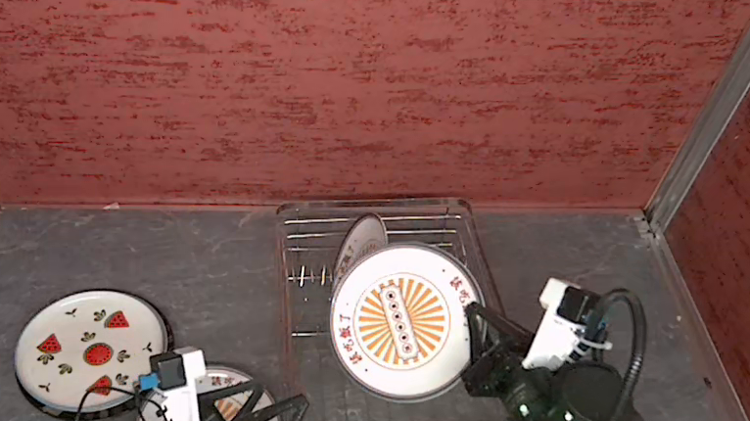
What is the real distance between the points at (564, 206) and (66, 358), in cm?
89.9
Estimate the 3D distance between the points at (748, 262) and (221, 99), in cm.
82.9
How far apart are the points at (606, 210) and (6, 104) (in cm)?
104.0
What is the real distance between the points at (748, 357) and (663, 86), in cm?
43.0
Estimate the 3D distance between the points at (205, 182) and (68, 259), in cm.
26.8
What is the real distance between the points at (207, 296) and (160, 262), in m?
0.112
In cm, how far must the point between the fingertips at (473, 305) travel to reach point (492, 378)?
10.4
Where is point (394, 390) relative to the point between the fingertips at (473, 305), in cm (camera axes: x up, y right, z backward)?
-9.6, -8.6, -1.5
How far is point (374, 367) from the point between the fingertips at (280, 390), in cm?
13.1
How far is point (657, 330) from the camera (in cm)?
109.9
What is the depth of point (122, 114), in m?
1.126
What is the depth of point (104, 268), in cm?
116.9
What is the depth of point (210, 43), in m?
1.021
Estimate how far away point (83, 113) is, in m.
1.127
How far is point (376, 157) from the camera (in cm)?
119.9
